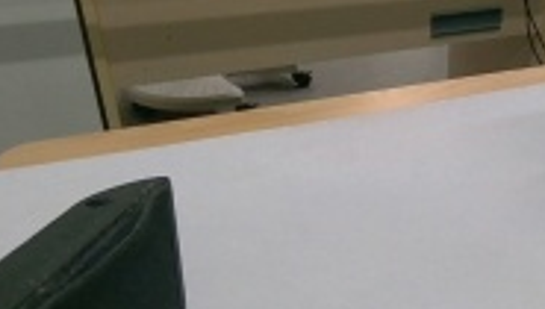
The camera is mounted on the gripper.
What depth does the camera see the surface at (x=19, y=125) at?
1.47 metres
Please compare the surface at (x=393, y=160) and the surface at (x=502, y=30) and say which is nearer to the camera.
the surface at (x=393, y=160)
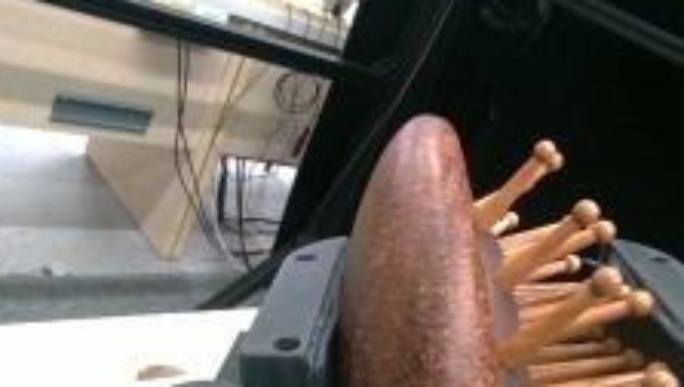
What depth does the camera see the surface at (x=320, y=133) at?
1.52 metres
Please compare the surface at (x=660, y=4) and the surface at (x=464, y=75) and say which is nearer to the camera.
the surface at (x=660, y=4)
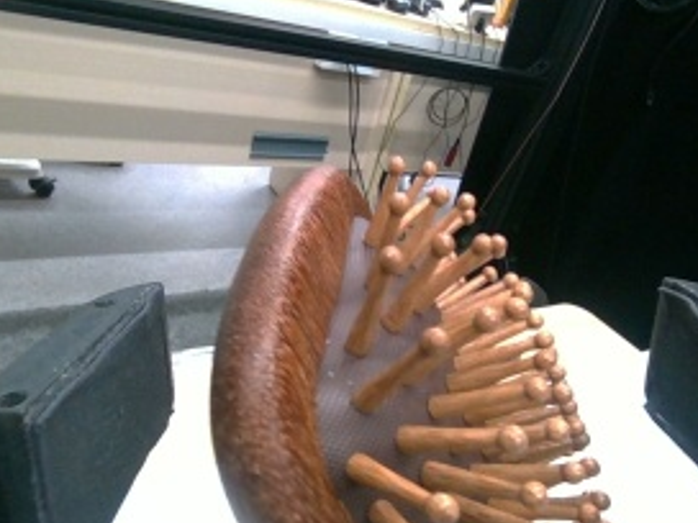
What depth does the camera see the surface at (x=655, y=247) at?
1.29 metres
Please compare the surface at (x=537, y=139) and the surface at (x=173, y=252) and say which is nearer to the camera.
the surface at (x=537, y=139)
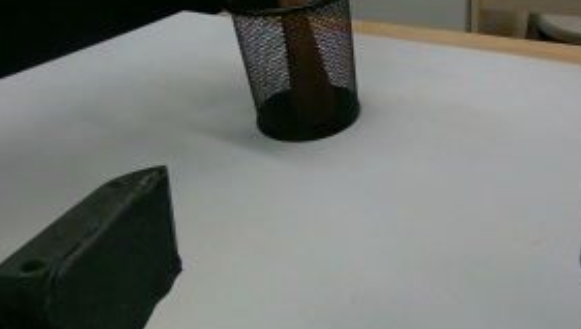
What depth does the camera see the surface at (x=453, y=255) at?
0.22 metres
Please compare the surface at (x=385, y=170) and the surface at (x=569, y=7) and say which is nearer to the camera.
the surface at (x=385, y=170)
